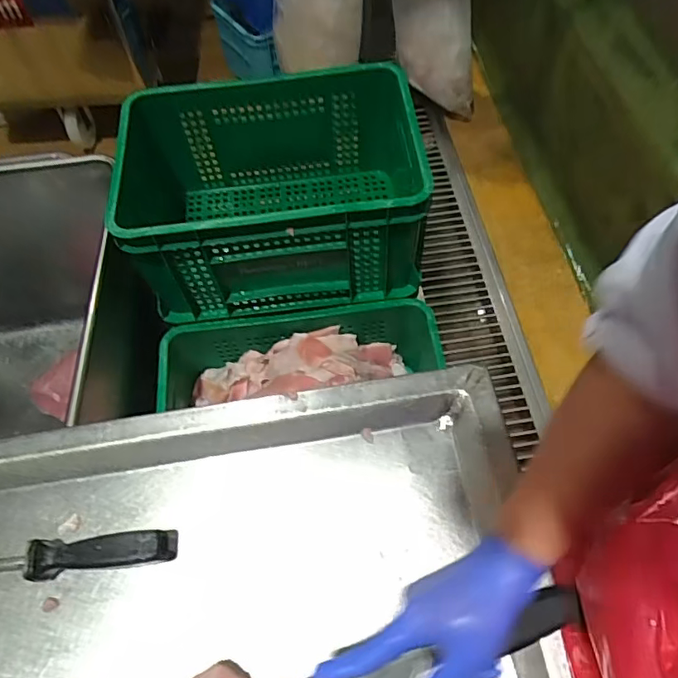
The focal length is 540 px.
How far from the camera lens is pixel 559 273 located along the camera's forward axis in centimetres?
171.3

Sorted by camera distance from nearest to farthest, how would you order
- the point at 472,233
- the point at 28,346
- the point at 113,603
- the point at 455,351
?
the point at 113,603
the point at 28,346
the point at 455,351
the point at 472,233

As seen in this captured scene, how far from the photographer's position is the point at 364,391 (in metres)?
0.556

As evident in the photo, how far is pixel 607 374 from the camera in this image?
15.54 inches

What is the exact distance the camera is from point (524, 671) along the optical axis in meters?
0.447

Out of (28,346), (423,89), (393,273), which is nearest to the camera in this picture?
(393,273)

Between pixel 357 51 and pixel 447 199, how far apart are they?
65.2 cm

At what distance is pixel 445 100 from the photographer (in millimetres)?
2051

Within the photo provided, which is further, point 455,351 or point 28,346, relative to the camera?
point 455,351

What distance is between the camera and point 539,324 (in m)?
1.518

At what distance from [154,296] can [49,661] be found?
673mm

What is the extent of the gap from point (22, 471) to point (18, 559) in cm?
8.3

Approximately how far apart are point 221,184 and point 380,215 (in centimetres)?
46.8

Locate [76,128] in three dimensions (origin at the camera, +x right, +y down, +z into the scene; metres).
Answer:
(-0.898, -0.722, 1.859)

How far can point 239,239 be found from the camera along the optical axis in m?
0.871

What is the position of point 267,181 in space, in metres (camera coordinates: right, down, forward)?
(-0.155, -0.340, 1.175)

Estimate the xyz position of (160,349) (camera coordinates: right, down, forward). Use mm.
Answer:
(-339, 20, 1030)

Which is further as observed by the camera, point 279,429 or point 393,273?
point 393,273

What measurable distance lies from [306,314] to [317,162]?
34.9cm

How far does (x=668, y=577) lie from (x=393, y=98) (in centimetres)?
94.1

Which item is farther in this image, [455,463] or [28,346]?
[28,346]

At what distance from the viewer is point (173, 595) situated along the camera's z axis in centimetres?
51.0

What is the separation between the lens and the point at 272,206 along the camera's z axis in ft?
3.962
